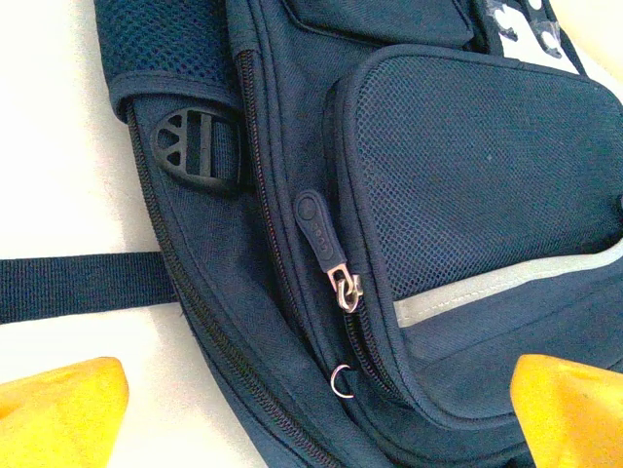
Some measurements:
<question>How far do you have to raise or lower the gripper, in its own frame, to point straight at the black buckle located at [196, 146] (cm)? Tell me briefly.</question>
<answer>It's 3.8 centimetres up in the gripper's frame.</answer>
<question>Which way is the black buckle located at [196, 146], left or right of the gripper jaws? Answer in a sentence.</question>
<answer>The black buckle located at [196, 146] is positioned to the gripper's left.</answer>
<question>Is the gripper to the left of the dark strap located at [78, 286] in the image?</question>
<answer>No.</answer>
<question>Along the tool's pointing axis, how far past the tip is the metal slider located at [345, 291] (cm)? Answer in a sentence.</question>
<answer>Looking down the gripper's axis, the fingertips are behind the metal slider located at [345, 291] by 4.2 centimetres.</answer>
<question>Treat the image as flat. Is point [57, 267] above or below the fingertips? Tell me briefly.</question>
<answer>Point [57, 267] appears above the fingertips in the image.</answer>
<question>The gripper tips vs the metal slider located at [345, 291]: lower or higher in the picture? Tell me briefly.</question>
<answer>The gripper tips are lower in the picture.</answer>
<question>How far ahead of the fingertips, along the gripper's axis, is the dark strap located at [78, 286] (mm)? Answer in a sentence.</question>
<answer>Along the gripper's pointing direction, the dark strap located at [78, 286] lies ahead of the fingertips by 62 millimetres.</answer>
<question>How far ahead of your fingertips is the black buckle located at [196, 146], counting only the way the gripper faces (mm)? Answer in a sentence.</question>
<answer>Depth-wise, along the approach, the black buckle located at [196, 146] lies in front of the fingers by 79 millimetres.</answer>
